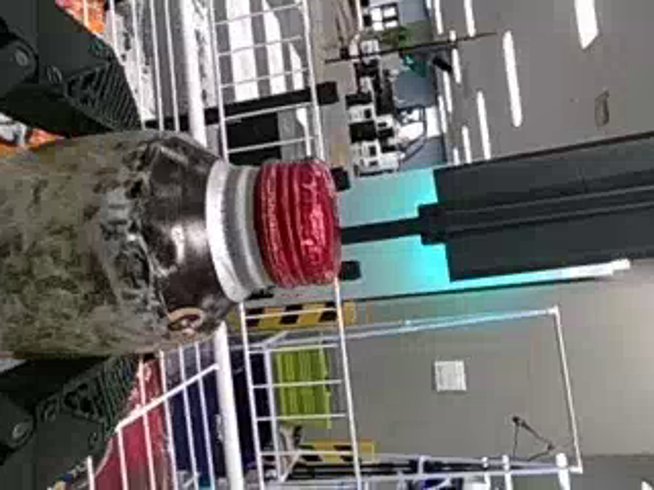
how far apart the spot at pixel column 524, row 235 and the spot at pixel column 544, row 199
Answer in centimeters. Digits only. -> 11
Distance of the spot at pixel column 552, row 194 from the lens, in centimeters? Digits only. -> 119
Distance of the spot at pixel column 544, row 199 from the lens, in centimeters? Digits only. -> 119
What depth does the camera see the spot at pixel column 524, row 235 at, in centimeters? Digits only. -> 123
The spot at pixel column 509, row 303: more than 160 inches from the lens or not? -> no
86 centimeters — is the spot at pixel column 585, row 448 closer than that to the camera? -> no
